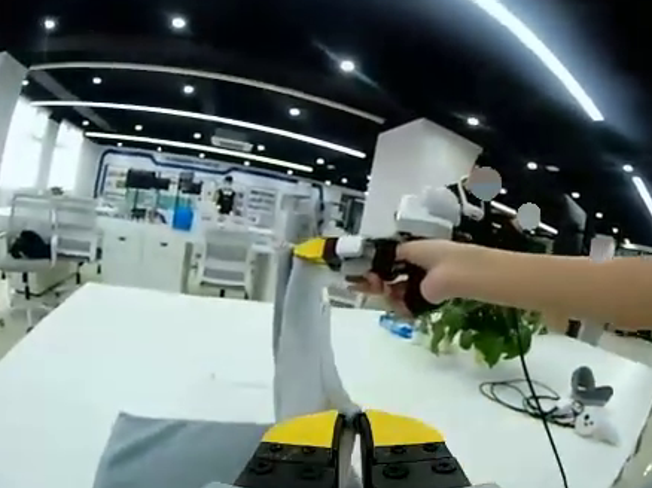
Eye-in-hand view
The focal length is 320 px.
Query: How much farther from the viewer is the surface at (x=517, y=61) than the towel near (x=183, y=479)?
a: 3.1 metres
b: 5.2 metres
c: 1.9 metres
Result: c
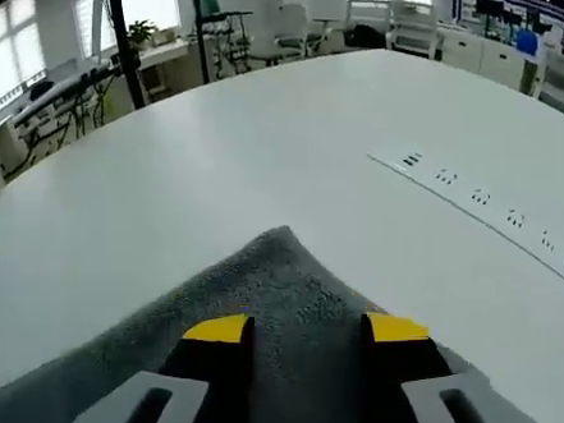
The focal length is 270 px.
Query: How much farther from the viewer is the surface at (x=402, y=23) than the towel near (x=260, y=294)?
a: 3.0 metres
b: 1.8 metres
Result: b
